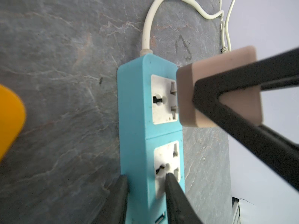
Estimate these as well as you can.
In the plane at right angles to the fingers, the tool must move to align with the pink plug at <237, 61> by 2 inches right and 3 inches up.
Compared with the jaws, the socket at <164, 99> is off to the right.
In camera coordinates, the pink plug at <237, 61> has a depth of 3 inches.
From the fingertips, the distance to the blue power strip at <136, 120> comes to 2 inches.
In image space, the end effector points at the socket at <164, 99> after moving up.
